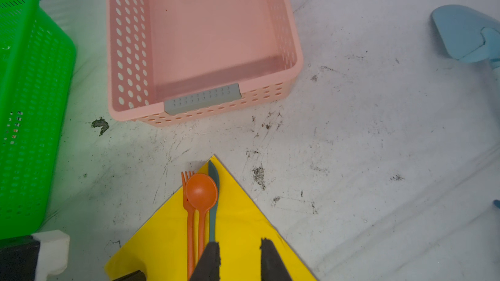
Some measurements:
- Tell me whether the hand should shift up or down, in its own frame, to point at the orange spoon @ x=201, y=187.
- Down
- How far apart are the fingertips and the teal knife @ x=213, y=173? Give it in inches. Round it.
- 7 in
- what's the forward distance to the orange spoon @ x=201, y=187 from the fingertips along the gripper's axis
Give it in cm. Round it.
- 14 cm
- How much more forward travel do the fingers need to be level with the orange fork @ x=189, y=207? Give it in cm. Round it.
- 13 cm
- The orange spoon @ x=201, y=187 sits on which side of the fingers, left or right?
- Left
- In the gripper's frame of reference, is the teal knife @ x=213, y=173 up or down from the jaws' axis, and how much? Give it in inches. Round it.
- Down: 3 in
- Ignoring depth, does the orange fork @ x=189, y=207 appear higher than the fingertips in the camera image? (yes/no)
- Yes
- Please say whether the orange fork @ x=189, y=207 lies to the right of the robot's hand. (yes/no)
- No
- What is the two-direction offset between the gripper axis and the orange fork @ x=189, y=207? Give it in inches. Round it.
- Left: 2 in; down: 4 in
